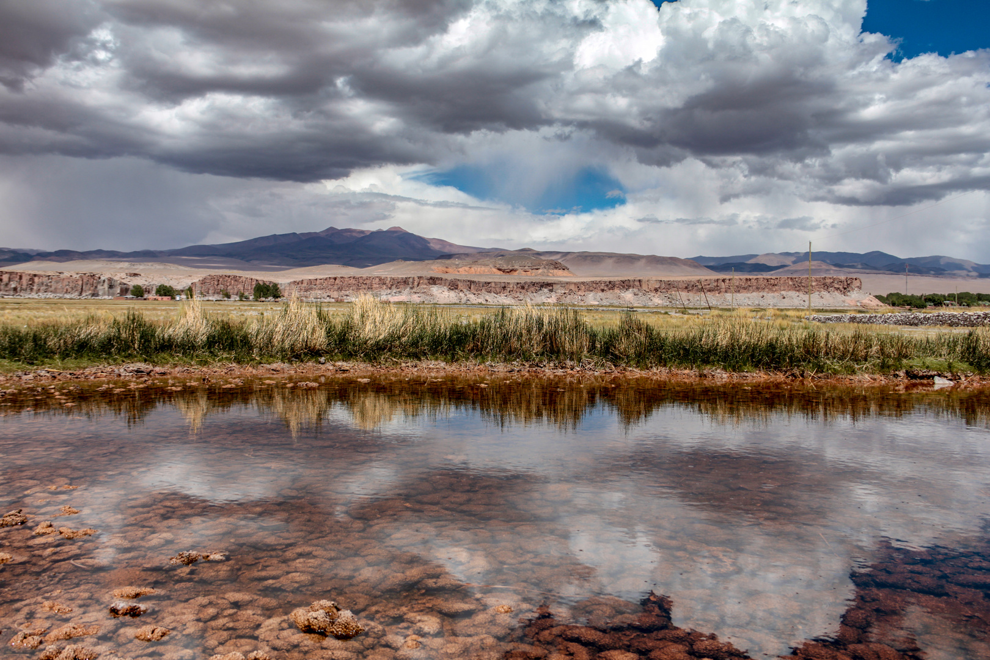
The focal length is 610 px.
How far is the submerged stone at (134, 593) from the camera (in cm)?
420.3
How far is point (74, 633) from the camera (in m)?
3.719
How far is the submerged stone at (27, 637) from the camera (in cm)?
362.3
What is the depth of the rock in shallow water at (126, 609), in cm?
398.8
